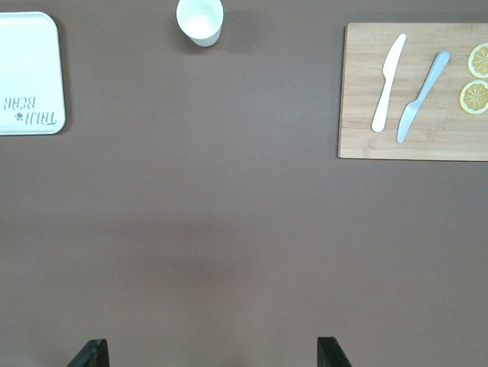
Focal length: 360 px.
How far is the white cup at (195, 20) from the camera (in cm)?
59.2
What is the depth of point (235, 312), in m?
0.746
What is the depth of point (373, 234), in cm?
70.3
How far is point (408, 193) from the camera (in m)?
0.686
